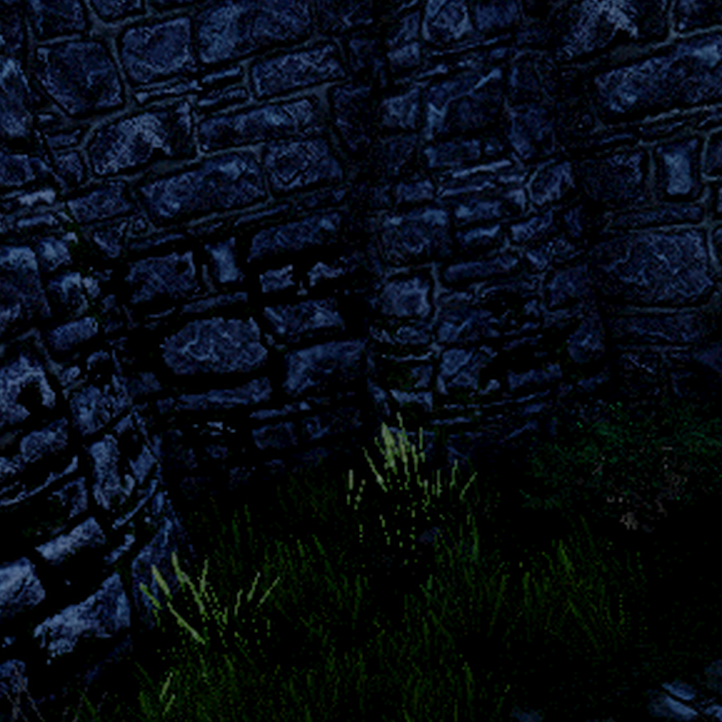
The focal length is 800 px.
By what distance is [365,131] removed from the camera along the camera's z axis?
30.3 feet

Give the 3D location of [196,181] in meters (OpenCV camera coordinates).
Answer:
(-1.88, -1.97, 8.99)

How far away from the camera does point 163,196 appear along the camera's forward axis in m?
8.96

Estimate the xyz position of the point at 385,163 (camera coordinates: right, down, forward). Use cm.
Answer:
(18, -203, 892)

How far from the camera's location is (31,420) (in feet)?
19.6

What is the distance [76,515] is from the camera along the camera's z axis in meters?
6.20

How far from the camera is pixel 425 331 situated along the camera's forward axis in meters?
8.61

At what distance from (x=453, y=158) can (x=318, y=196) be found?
160cm

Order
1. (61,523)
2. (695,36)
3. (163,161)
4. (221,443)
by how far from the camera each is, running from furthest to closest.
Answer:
(221,443) > (163,161) > (695,36) > (61,523)

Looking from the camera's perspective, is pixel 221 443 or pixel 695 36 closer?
pixel 695 36

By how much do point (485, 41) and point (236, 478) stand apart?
543cm

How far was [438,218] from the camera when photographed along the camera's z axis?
27.8ft

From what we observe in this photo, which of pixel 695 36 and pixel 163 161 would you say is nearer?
pixel 695 36

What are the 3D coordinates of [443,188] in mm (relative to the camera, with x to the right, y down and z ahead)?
(741, -1670, 8504)

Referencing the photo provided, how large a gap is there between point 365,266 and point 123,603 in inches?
191

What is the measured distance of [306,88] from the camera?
9.03 m

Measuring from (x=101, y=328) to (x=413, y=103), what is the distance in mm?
3942

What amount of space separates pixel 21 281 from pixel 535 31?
5.63 m

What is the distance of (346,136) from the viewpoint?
922 cm

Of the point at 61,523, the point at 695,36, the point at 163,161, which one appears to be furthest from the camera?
the point at 163,161

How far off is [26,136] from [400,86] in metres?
4.02

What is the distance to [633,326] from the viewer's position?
30.3ft

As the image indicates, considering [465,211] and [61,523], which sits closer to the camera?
[61,523]
